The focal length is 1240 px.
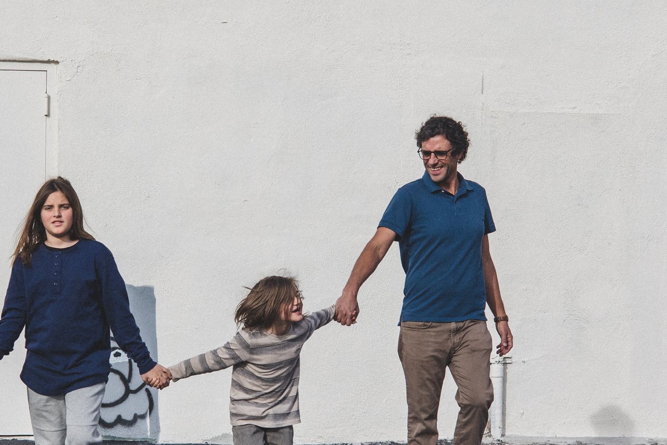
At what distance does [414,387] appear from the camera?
599 centimetres

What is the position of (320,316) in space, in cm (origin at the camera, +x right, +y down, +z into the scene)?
(-6, 41, 550)

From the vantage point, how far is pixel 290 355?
17.5 feet

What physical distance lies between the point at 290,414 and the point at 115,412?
2.78 m

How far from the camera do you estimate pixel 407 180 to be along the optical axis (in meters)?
8.15

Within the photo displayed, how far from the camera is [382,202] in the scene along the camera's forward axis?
322 inches

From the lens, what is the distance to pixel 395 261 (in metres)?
8.11

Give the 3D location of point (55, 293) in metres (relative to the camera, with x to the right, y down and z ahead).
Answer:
(-1.19, 0.30, 5.22)

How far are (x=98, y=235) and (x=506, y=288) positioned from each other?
269 cm

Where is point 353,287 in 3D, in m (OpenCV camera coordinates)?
(0.09, 0.29, 5.67)

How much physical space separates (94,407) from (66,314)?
42 cm

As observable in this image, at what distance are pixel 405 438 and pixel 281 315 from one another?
327cm

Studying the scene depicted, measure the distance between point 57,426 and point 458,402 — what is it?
2037mm

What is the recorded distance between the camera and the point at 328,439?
8083 millimetres

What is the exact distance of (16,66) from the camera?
7756 millimetres

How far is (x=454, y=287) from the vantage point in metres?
5.90

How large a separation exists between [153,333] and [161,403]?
0.47 metres

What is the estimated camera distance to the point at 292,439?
17.7 ft
